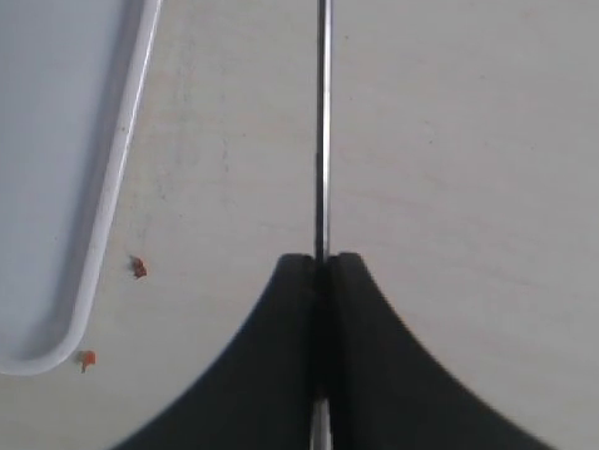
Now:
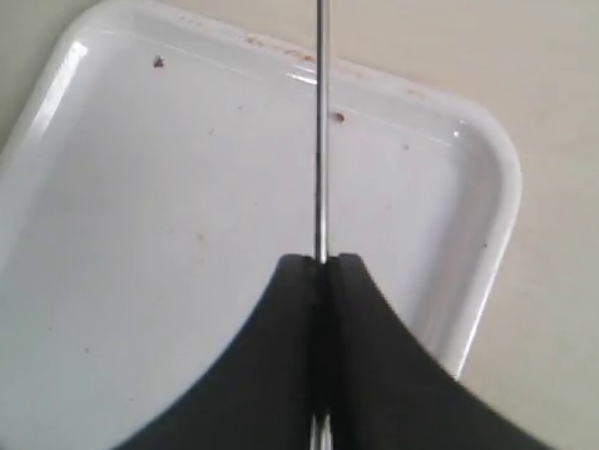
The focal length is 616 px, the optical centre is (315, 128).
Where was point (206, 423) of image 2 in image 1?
on the gripper
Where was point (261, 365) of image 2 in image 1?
on the gripper
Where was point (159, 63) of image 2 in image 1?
out of view
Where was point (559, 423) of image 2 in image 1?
[242, 6]
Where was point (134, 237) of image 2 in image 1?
out of view
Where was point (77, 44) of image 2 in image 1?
out of view
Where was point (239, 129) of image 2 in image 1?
out of view
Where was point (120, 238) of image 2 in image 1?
out of view
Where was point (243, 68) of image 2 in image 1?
out of view
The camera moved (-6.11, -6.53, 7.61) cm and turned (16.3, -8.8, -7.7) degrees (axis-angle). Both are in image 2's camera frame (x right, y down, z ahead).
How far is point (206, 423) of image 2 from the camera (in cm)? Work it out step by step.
Same point in image 1: it moves with the camera, so can't triangulate
Depth by eye ≈ 6.6 cm
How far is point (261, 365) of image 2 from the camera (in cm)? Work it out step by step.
Same point in image 1: it moves with the camera, so can't triangulate
Depth by eye ≈ 7.8 cm
